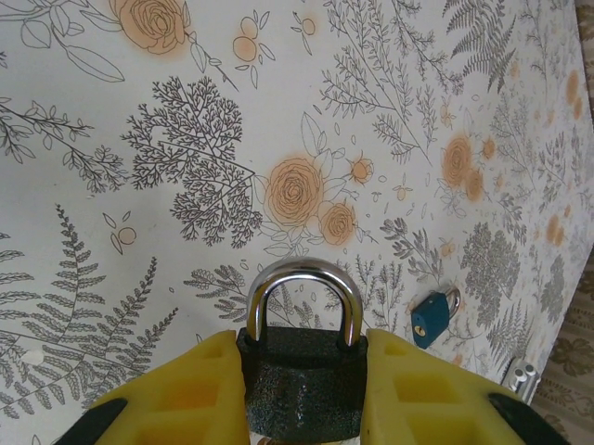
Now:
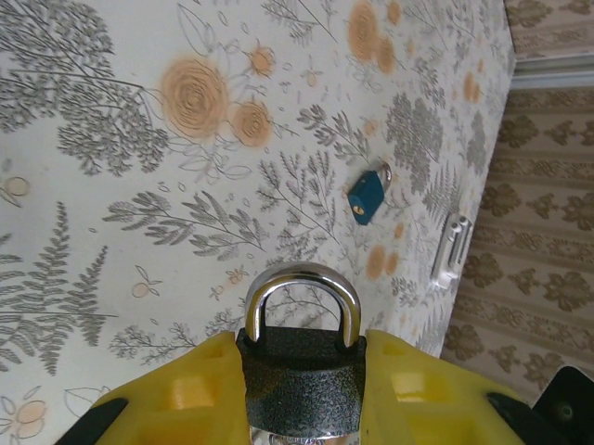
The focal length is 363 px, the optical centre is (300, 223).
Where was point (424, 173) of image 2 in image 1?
[493, 307]
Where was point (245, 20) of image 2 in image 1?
[355, 134]
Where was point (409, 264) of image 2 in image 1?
hidden
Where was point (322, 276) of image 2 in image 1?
moved
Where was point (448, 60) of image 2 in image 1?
[535, 200]
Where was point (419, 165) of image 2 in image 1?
[490, 298]
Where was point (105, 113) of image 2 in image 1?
[217, 189]
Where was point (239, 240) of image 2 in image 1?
hidden
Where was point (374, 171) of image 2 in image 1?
[443, 294]
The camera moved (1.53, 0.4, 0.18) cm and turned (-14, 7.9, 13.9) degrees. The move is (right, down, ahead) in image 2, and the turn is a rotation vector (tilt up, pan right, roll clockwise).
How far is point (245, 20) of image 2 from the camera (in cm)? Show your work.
Same point in image 1: (355, 134)
Lens distortion: small
Without the rotation = (355, 134) rotated by (14, -7.9, -13.9) degrees = (271, 28)
Shift in x = 271 - 245 = 26 px
Pixels from centre = 271 - 300 = -29 px
Depth = (focal length × move right - pixels from centre × move ahead) / shift = (363 × 1.53 - (-29) × 0.18) / 26 = (555.39 - (-5.22)) / 26 = 560.61 / 26 = 21.6 cm
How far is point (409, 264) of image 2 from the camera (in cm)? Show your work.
Same point in image 1: hidden, so can't triangulate
Depth by eye ≈ 46.1 cm
